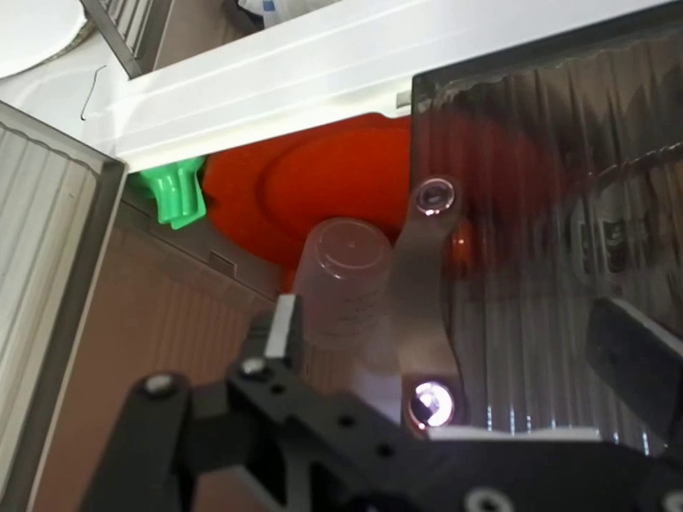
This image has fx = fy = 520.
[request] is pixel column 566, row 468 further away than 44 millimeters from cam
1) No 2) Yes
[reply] 2)
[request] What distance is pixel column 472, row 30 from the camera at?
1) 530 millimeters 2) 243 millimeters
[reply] 2)
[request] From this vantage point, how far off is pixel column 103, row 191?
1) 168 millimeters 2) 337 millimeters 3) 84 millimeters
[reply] 2)
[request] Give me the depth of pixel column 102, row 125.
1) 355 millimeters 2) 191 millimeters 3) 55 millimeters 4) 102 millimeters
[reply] 1)
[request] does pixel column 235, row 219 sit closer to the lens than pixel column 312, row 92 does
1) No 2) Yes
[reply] 1)
